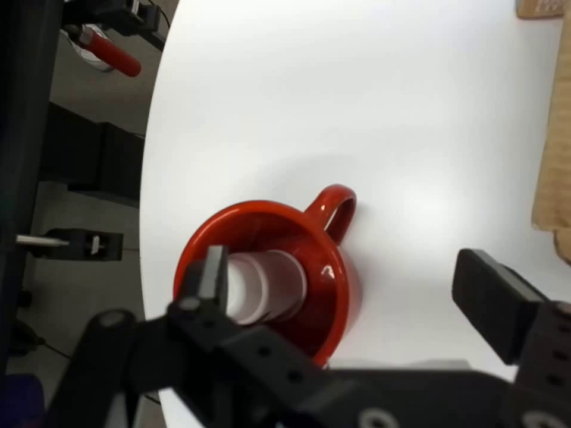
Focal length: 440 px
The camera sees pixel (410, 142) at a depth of 281mm.
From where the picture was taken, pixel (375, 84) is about 293mm away.
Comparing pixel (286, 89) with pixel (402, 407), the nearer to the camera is pixel (402, 407).
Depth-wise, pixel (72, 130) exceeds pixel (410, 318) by 166mm.
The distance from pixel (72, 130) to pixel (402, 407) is 439mm.
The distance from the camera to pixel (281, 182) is 304mm.
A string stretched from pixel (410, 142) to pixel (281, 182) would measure 88mm.
